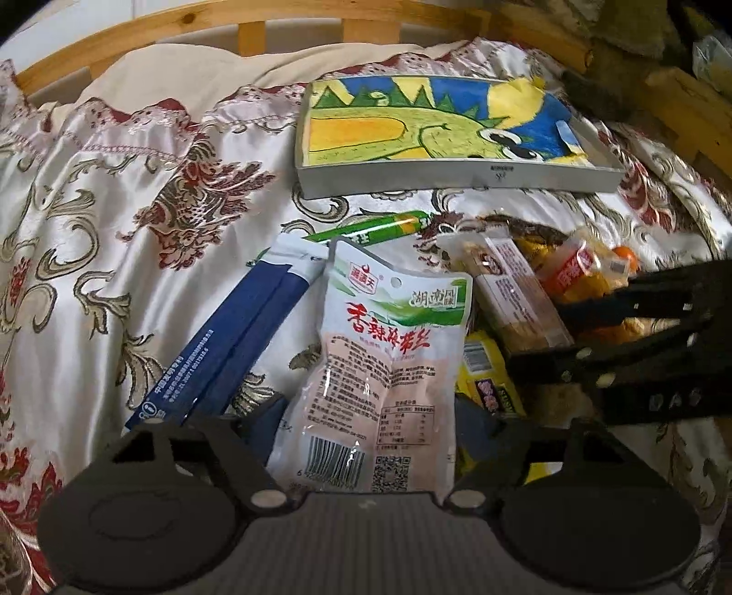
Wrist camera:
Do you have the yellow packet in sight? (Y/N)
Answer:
Y
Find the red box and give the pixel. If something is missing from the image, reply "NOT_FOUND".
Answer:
NOT_FOUND
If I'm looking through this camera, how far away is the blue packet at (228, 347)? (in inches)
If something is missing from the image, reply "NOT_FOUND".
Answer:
6.5
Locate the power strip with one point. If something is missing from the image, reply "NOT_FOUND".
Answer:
NOT_FOUND
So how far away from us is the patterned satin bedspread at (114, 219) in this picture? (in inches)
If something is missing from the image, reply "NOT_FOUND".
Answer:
8.7
